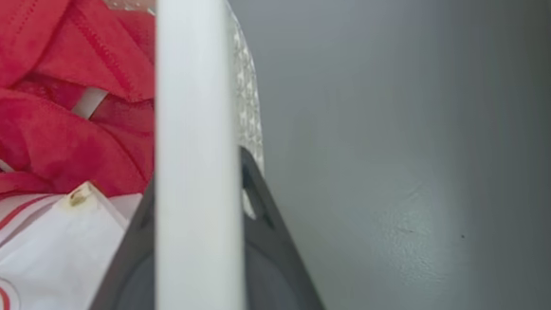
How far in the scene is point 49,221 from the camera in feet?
0.476

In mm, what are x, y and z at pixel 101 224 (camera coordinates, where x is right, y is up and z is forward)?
(-57, -24, 151)

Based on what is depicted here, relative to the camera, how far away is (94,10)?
0.545ft

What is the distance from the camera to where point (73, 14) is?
165mm

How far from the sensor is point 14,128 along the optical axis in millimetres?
154

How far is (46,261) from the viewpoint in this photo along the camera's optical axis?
0.477ft

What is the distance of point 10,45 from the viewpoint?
0.155m

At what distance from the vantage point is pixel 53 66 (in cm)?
16.1

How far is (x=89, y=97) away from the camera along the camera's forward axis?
174mm

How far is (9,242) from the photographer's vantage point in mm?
142

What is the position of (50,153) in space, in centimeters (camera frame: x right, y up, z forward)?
(-8.1, 0.0, 15.9)
